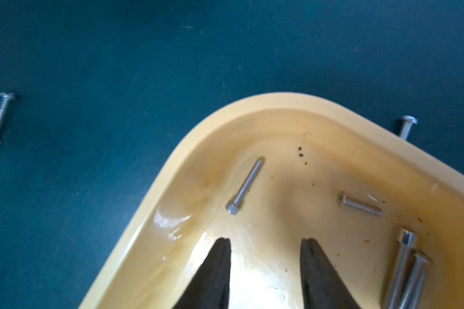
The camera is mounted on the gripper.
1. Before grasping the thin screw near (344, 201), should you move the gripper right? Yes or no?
yes
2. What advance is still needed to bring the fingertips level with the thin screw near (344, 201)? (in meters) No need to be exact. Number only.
0.04
